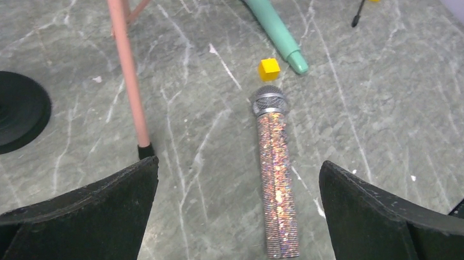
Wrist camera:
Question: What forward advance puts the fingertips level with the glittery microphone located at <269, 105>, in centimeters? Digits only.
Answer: 18.9

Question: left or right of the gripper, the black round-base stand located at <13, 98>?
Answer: left

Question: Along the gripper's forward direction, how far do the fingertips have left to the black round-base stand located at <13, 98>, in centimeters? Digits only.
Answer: 16.0

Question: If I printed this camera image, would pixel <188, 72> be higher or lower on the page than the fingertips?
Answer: higher

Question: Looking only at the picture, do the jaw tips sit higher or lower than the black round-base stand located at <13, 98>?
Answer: lower

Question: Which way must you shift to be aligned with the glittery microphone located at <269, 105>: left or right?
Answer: right

